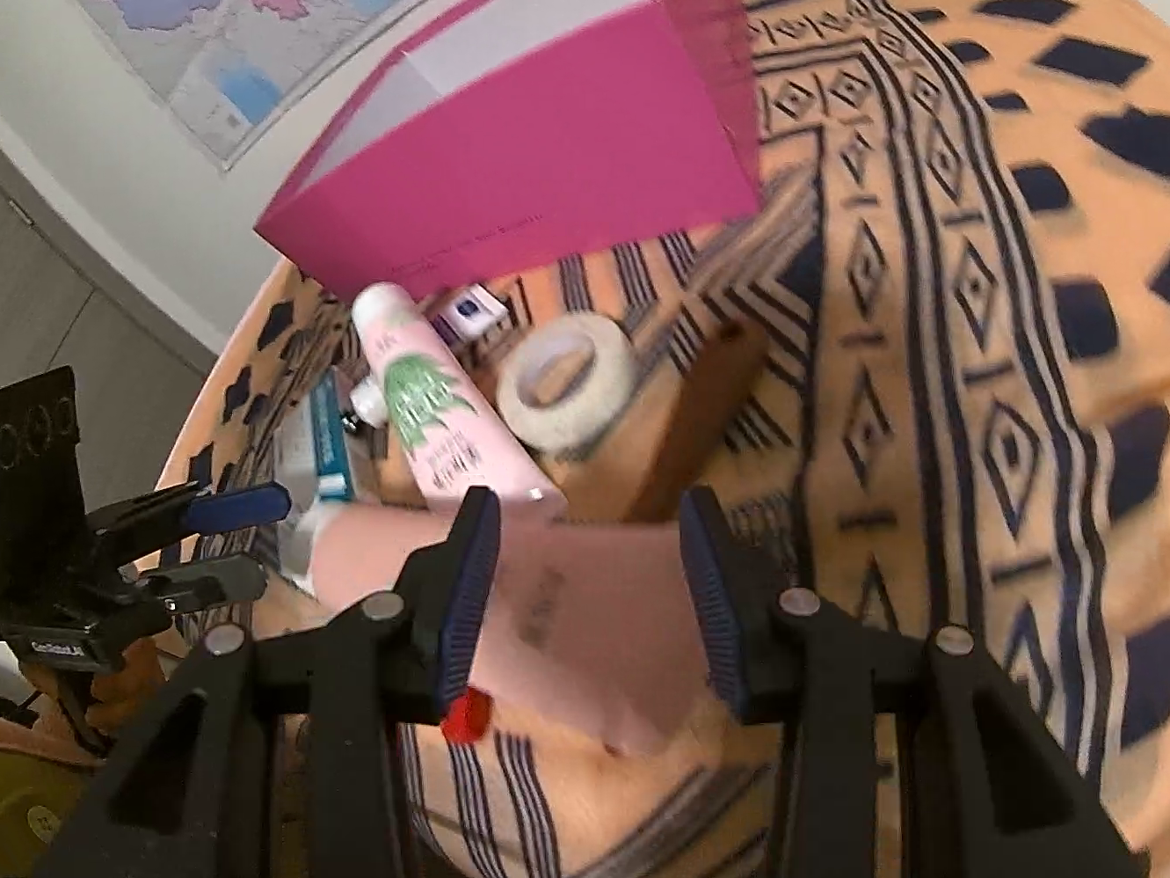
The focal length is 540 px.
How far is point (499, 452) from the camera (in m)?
0.20
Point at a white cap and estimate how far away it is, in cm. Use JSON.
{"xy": [367, 403], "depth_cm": 26.2}
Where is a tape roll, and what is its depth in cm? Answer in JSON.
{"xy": [557, 427], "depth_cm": 19.9}
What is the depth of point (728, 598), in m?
0.08
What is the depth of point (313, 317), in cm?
42.2
